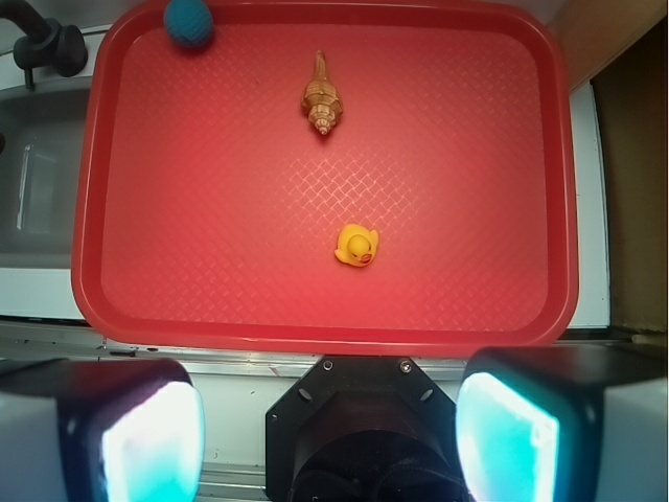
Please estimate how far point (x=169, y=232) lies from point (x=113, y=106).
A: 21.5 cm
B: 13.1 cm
B
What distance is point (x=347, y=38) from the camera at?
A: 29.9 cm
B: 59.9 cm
A
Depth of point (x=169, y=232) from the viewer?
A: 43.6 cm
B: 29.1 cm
B
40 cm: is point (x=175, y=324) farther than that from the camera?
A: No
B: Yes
A
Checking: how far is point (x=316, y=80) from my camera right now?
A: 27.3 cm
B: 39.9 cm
A
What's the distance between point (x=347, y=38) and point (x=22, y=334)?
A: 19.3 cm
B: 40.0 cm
B
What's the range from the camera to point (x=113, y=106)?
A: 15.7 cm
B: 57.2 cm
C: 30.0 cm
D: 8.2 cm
C
